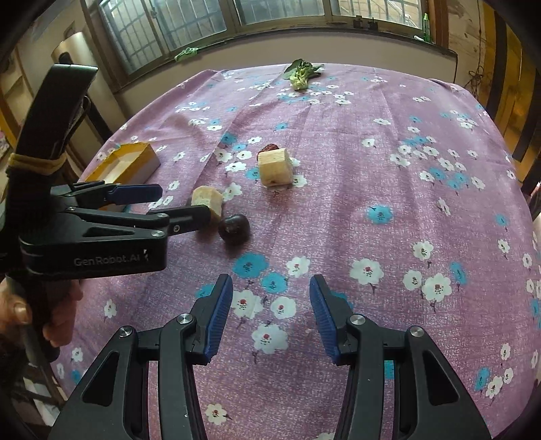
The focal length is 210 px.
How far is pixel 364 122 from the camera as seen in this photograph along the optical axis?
0.849 feet

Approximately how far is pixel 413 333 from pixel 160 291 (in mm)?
197

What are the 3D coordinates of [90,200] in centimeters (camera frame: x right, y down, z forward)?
(-14.7, -2.1, 12.4)

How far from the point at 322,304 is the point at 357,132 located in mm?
247

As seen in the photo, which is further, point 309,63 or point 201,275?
point 309,63

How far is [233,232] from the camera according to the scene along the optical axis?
0.174m

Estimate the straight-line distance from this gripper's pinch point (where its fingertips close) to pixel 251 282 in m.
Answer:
0.038

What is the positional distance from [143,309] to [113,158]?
377 millimetres

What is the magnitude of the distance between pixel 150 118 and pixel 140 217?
531 mm

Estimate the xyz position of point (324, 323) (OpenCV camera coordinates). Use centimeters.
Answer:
(2.5, 4.4, 8.4)

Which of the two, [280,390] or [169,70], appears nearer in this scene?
[280,390]

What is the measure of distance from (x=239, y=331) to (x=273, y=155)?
0.526 ft

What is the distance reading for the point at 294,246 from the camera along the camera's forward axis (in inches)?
6.84

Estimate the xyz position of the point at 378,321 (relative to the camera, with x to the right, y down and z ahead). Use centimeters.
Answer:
(7.9, 6.9, 12.3)

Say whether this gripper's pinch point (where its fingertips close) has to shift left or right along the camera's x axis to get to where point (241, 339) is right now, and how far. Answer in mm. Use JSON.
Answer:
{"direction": "left", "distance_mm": 21}

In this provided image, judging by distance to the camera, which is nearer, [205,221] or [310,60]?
[205,221]

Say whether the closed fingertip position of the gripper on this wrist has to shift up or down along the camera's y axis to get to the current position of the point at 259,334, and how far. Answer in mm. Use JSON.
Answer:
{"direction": "down", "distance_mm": 43}

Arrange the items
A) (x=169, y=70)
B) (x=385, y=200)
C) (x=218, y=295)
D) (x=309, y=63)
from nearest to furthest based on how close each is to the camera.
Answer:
(x=218, y=295) → (x=385, y=200) → (x=309, y=63) → (x=169, y=70)

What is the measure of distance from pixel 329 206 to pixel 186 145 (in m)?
0.261

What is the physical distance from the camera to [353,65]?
0.426 m

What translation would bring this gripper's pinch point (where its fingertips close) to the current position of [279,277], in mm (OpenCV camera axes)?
(8, 4, 32)

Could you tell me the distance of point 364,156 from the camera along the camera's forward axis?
21.7 centimetres

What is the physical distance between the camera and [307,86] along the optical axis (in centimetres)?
36.3

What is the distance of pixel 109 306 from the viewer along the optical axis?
0.171 meters

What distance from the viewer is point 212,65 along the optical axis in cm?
107.8

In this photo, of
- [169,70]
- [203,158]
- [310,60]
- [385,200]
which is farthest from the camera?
[169,70]

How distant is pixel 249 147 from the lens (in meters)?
0.266
